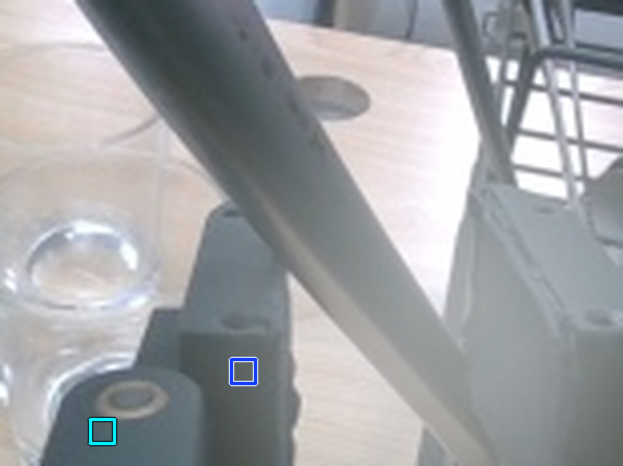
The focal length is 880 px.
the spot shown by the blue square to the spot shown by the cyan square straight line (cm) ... 1.5
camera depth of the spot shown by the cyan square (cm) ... 6.5
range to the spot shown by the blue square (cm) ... 7.6
